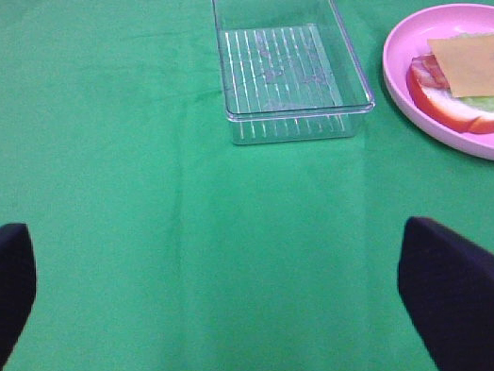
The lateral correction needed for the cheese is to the right.
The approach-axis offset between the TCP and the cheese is 14.0 inches.
